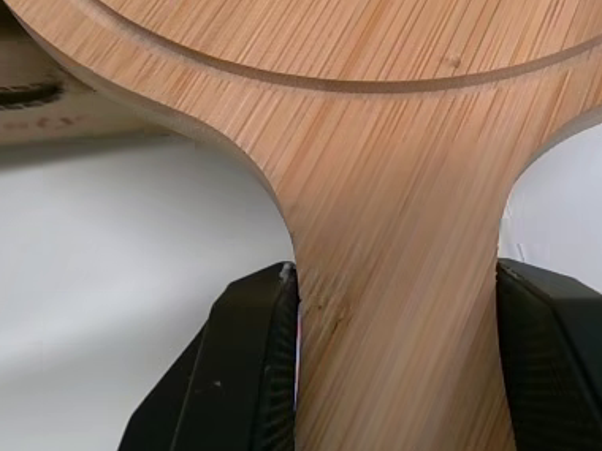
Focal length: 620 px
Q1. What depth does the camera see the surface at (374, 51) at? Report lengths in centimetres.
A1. That's 11 centimetres.

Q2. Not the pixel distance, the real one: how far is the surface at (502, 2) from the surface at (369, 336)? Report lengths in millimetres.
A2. I'd say 65 millimetres.

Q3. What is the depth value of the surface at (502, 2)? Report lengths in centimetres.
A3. I'd say 11 centimetres.

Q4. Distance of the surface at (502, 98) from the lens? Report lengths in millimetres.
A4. I'd estimate 102 millimetres.

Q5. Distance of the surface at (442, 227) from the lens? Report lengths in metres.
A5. It's about 0.09 metres away.

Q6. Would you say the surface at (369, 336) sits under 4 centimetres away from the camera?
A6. Nope.

